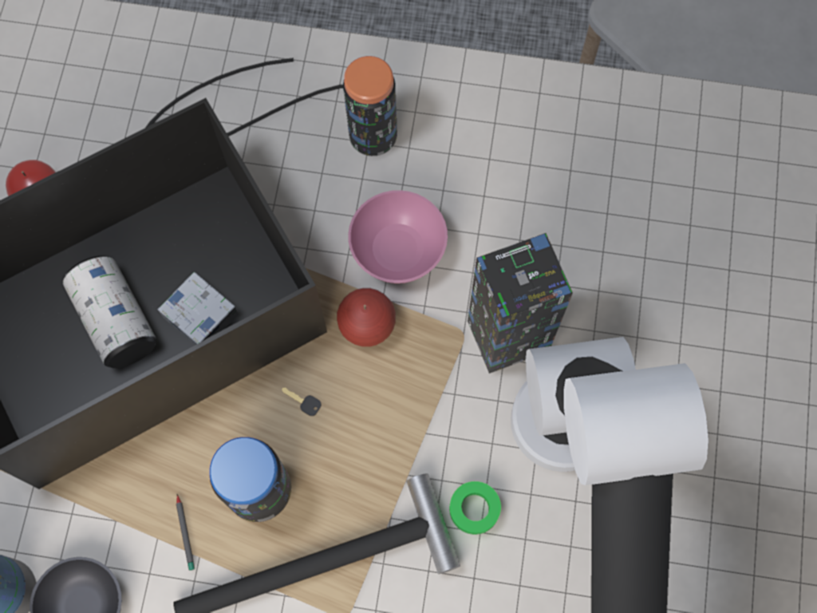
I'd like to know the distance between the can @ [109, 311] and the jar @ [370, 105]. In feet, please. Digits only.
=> 1.3
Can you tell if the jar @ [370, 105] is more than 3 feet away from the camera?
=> yep
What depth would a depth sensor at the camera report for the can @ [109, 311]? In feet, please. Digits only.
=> 4.2
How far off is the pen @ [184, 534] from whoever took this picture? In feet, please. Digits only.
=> 4.2
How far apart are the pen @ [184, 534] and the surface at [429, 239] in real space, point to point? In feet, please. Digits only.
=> 1.5
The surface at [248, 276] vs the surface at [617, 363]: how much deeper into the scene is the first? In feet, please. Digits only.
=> 0.8
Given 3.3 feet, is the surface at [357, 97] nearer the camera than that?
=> nope
